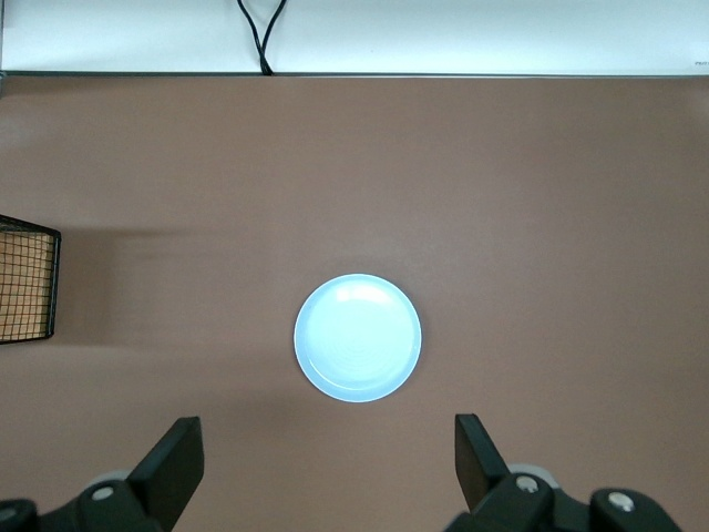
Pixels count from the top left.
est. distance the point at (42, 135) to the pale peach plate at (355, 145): not in this picture
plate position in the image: (357, 338)
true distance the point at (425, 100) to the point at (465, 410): 18.8 in
